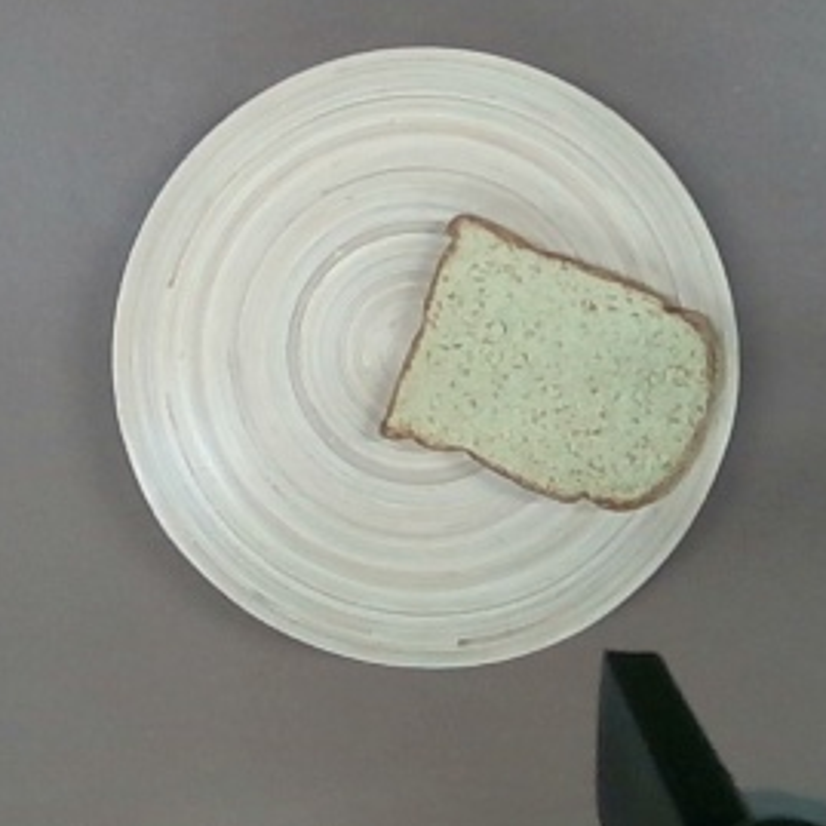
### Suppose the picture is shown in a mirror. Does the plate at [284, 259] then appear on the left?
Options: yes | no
no

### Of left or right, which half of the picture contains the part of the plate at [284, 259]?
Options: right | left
left

